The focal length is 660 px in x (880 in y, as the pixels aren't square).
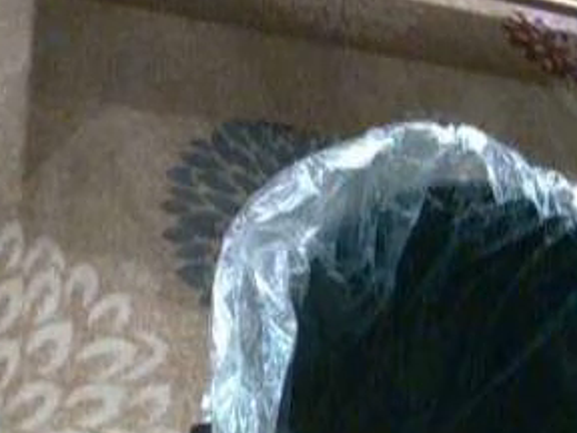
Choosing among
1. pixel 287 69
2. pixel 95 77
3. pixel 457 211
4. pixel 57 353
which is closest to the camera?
pixel 457 211

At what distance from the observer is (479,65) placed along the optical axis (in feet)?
4.23

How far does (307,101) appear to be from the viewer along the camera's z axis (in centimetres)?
102.3

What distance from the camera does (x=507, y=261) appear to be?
0.898ft

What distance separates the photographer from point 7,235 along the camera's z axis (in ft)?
2.20

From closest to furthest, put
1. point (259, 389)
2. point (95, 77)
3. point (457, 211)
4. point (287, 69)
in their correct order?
point (259, 389), point (457, 211), point (95, 77), point (287, 69)

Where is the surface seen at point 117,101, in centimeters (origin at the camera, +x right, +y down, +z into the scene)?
(-23.6, -11.9, 86.5)

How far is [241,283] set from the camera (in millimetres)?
200

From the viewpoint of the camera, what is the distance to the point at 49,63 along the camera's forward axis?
0.86 meters

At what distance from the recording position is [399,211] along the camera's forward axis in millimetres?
251

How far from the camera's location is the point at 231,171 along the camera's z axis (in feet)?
2.82

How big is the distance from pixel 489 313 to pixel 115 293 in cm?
47.9

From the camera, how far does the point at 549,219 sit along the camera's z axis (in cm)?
26.8

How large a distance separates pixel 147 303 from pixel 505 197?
0.49m

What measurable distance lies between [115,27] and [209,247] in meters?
0.36

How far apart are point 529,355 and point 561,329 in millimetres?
15

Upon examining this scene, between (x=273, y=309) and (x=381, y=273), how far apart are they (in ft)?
0.25

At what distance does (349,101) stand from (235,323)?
0.89m

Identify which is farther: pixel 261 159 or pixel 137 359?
pixel 261 159

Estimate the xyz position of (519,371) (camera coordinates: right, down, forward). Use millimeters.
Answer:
(97, 49, 288)

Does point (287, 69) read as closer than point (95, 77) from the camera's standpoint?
No

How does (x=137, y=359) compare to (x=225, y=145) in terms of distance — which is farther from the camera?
(x=225, y=145)

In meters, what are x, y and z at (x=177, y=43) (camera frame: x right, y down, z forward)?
(-0.176, -0.203, 0.998)
